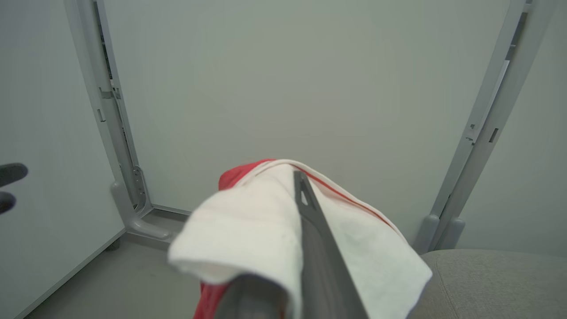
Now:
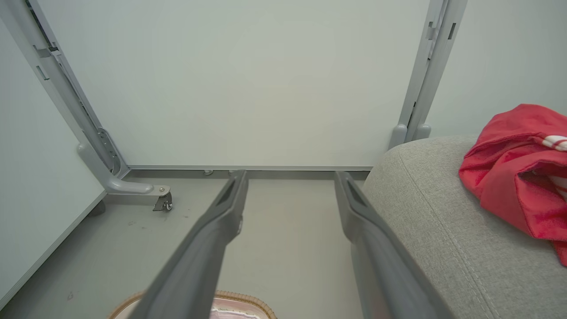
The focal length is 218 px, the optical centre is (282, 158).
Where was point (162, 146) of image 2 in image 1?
[189, 193]
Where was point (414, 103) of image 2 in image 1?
[449, 195]
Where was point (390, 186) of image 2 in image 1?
[426, 306]
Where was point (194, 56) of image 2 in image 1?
[239, 120]
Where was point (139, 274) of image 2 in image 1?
out of view
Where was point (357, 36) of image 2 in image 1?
[396, 127]
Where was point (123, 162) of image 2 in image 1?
[149, 200]
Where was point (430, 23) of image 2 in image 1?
[472, 125]
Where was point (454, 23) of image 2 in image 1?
[496, 128]
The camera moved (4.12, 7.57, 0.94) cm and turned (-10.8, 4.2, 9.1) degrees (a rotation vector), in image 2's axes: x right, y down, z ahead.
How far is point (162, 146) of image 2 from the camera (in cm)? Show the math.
Match in image 1: (189, 193)
Lens distortion: small
Corrected for the turn = (189, 193) rotated by (10.8, -4.2, -9.1) degrees = (175, 168)
Parallax in y = 168 - 146 = 22 px
Pixels from centre = 168 - 158 = 10 px
Depth = (focal length · move down - pixels from centre · move ahead) / parallax = (218 · 7.57 - 10 · 0.94) / 22 = (1650.26 - 9.4) / 22 = 1640.86 / 22 = 74.6 cm
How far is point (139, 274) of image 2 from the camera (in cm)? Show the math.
Match in image 1: out of view, so can't triangulate
Estimated depth ≈ 55.9 cm
